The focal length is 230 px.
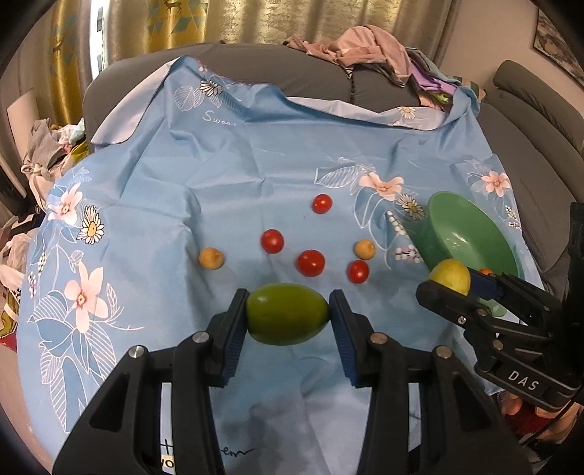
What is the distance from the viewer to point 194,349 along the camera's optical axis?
2.64 inches

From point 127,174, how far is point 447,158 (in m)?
0.88

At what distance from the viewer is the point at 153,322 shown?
0.619ft

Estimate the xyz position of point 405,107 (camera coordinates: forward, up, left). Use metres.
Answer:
(0.530, 0.396, -0.341)

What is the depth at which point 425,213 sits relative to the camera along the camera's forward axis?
377mm

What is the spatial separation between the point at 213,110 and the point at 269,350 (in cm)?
51.6

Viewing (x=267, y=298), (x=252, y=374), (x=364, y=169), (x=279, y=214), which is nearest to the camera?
(x=267, y=298)

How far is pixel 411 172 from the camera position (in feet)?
1.51

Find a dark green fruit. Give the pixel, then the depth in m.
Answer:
(287, 319), 0.097 m

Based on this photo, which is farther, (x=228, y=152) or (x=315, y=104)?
(x=315, y=104)

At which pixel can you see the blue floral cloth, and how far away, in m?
[219, 154], 0.332 m

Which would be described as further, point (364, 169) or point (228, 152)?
point (364, 169)

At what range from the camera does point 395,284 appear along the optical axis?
26.4 cm

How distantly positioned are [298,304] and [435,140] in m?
0.77

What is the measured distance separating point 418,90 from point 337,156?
1.563 ft

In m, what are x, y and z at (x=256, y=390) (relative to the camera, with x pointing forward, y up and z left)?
(0.156, -0.127, 0.031)

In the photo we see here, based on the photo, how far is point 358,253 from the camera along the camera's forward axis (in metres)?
0.28

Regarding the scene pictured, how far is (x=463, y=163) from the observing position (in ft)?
1.86

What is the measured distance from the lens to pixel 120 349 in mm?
160
